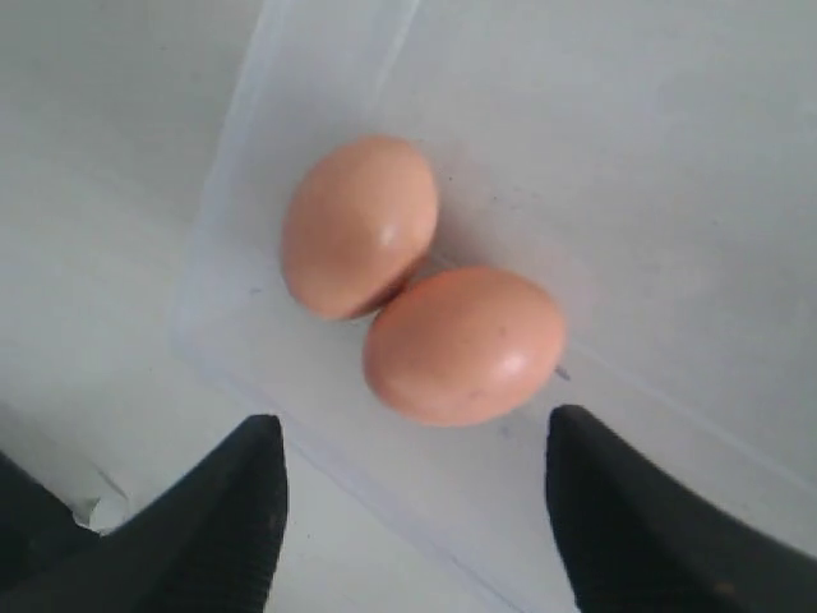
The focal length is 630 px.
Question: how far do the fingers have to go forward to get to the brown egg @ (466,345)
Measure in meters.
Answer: 0.046m

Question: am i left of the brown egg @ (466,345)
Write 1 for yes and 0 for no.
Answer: 1

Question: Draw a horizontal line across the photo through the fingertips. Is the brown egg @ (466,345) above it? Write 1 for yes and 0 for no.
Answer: 1

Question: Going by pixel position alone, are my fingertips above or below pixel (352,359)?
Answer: below

